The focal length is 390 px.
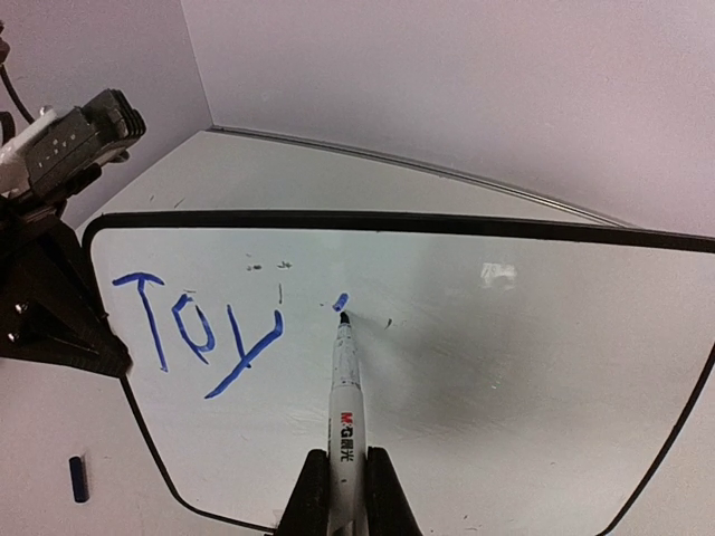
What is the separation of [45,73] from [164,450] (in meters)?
0.553

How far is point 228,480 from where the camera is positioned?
0.199 metres

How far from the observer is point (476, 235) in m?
0.123

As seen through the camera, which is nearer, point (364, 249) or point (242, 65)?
point (364, 249)

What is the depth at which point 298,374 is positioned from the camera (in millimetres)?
157

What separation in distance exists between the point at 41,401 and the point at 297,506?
412 millimetres

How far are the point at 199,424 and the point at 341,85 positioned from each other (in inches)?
20.49

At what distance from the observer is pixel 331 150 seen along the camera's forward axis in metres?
0.598

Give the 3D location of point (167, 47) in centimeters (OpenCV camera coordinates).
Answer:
(-33.2, -40.6, 56.7)

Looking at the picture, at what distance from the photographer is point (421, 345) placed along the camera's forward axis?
14.3cm

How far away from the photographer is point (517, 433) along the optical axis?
15.3cm

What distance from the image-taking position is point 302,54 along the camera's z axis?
1.757 ft

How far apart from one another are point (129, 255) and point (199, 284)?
0.037m

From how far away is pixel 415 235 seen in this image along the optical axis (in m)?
0.127

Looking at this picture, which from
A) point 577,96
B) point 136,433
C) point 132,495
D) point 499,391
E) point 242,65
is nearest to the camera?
point 499,391

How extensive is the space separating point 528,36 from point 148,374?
19.49 inches

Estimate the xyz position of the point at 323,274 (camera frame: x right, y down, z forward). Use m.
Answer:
(-0.009, 0.001, 0.138)

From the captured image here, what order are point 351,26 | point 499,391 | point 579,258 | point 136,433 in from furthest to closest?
point 351,26, point 136,433, point 499,391, point 579,258

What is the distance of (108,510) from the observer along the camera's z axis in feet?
0.776

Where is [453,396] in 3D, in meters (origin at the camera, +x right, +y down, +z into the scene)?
(0.043, 0.052, 0.150)

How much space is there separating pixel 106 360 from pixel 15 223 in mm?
83

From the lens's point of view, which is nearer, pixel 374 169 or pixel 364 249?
pixel 364 249

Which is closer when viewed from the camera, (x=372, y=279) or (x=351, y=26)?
(x=372, y=279)
